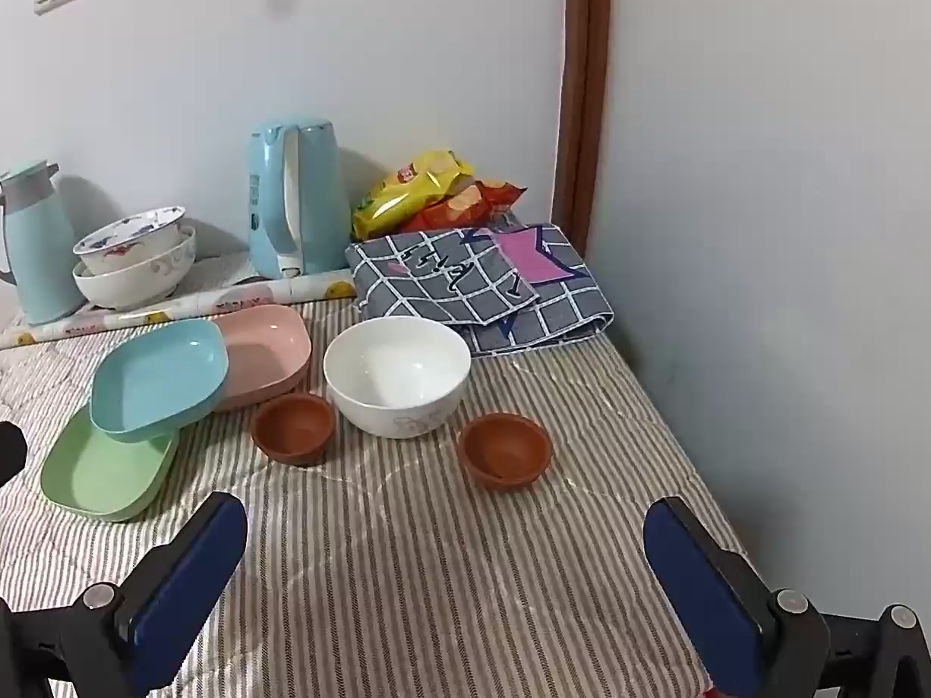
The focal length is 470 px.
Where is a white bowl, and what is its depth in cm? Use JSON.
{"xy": [396, 375], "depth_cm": 42.9}
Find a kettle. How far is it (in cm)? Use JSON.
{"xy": [299, 197], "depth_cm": 52.3}
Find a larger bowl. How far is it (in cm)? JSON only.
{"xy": [160, 382], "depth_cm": 38.7}
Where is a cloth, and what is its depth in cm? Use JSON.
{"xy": [408, 625], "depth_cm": 26.9}
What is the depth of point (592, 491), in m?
0.35
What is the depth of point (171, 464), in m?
0.36
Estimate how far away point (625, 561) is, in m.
0.30
